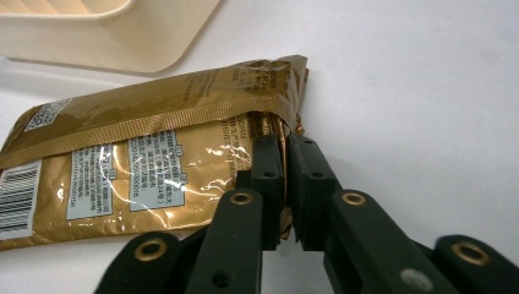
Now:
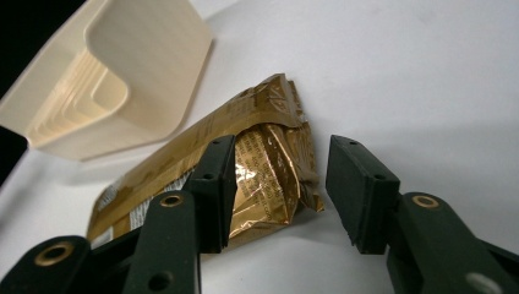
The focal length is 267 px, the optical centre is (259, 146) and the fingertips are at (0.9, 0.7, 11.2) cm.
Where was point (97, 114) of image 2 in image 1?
[71, 10]
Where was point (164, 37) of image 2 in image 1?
out of view
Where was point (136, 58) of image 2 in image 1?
out of view
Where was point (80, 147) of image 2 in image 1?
[19, 42]
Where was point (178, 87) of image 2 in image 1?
[187, 18]
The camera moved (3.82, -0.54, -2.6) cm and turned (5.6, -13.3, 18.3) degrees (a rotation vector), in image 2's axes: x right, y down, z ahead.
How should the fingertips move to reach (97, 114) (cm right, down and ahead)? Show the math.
Match in image 1: (71, 10)
Lens distortion: small
Corrected for the turn = (71, 10) rotated by (-5.6, 13.3, -18.3) degrees = (132, 102)
Disparity in x = 132 - 97 = 35 px
Pixels from centre = 132 - 259 = -127 px
Depth = (focal length * move right - pixels from centre * move ahead) / disparity = (267 * 3.82 - (-127) * (-2.6)) / 35 = (1019.94 - 330.2) / 35 = 689.74 / 35 = 19.7 cm
Right of the camera = (x - centre x) * depth / focal length = (97 - 259) * 19.7 / 267 = -12.0 cm
Down from the camera = (y - centre y) * depth / focal length = (114 - 146) * 19.7 / 267 = -2.4 cm
From the fingertips = (right, down, depth) - fingertips = (-12.0, -2.4, 19.7) - (0.9, 0.7, 11.2) = (-12.9, -3.1, 8.5) cm
Between the fingers? no
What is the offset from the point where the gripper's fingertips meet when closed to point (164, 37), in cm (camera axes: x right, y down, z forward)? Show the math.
Match in image 1: out of view, so can't triangulate
Estimated depth ~ 20.7 cm
Right of the camera = (x - centre x) * depth / focal length = (164 - 259) * 20.7 / 267 = -7.4 cm
Down from the camera = (y - centre y) * depth / focal length = (37 - 146) * 20.7 / 267 = -8.5 cm
From the fingertips = (right, down, depth) - fingertips = (-7.4, -8.5, 20.7) - (0.9, 0.7, 11.2) = (-8.3, -9.2, 9.5) cm
Between the fingers? no
